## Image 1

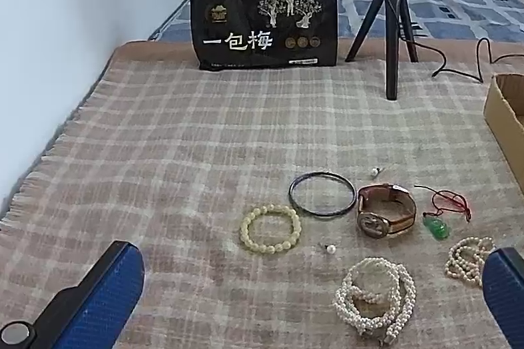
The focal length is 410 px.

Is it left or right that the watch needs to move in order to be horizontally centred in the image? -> left
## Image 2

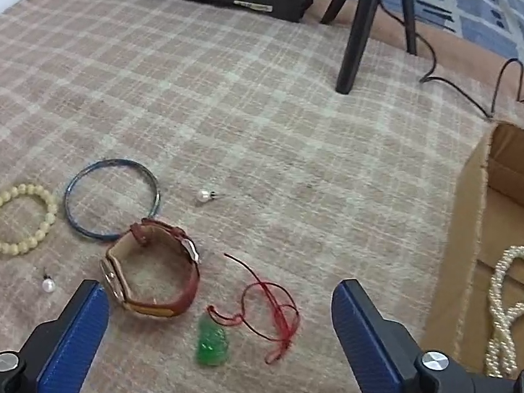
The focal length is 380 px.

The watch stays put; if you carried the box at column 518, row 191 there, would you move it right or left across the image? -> left
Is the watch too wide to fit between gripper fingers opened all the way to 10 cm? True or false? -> false
